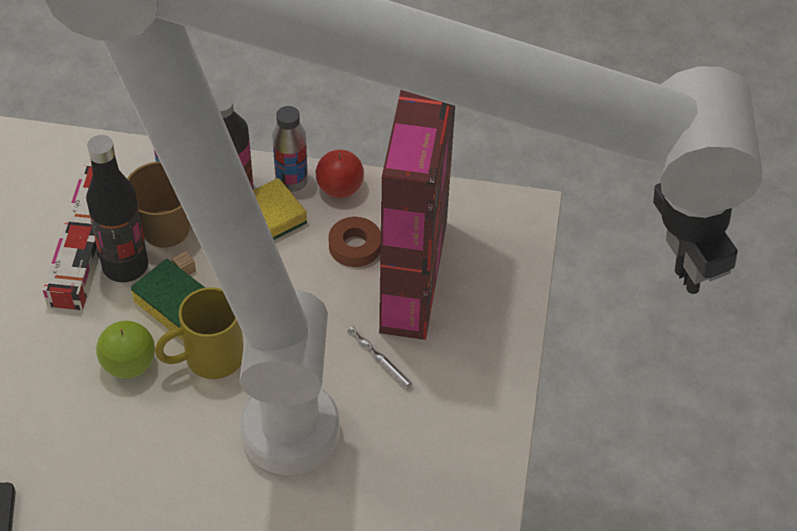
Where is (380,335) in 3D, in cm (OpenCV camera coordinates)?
(-2.2, 8.8, 185.8)

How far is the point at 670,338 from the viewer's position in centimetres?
275.2

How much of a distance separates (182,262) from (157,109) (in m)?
0.63

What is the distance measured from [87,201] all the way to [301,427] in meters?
0.39

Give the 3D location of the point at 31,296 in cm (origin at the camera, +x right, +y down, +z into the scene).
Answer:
(-46.7, 4.0, 188.4)

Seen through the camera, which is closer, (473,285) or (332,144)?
(473,285)

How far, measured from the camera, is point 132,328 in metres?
1.78

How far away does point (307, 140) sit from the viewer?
9.952 feet

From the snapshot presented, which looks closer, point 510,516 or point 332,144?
point 510,516

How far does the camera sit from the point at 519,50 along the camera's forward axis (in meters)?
1.25

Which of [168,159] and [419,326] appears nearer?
[168,159]

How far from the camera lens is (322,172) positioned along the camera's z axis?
1.96 m

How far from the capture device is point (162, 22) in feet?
3.99

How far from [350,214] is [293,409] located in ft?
1.29

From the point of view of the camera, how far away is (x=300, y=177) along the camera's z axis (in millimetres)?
1982

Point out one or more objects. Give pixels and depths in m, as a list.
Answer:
- box (413, 212): 1.660 m
- mug (206, 348): 1.762 m

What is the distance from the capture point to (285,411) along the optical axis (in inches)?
65.52

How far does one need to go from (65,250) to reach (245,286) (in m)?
0.49
